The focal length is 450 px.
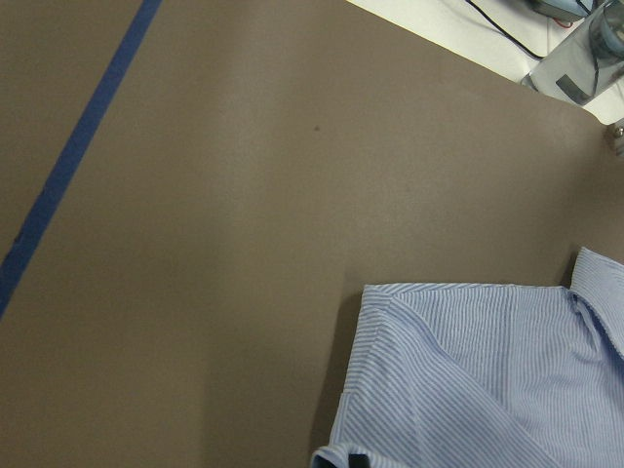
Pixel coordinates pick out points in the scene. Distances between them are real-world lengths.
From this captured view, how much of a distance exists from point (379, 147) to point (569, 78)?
309 millimetres

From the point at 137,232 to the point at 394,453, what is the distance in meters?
0.17

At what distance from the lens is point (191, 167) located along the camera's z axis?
0.821ft

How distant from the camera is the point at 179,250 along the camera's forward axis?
0.23m

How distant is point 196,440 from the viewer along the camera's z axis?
206 millimetres

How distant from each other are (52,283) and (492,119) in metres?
0.31

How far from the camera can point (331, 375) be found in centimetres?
23.8

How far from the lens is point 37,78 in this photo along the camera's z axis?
238 mm

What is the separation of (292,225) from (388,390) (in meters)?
0.10

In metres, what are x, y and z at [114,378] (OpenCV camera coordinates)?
(-0.089, 0.064, 0.203)

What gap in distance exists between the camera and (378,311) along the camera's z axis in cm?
24.8

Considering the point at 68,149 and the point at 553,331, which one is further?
the point at 553,331

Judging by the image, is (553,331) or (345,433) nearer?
(345,433)

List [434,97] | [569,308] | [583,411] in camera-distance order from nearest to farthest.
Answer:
[583,411], [569,308], [434,97]

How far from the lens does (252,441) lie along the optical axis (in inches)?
8.42

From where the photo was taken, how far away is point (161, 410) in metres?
0.20

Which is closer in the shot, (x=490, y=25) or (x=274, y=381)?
(x=274, y=381)

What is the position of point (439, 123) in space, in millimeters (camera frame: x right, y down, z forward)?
(91, -81, 325)

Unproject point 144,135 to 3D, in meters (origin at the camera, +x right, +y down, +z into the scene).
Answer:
(-0.091, -0.056, 0.247)

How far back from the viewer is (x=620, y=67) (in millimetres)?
442

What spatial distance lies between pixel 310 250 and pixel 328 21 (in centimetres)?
17.3

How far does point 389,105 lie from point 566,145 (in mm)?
160

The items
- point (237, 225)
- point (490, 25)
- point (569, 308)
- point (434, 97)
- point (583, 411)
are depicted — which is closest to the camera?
point (237, 225)
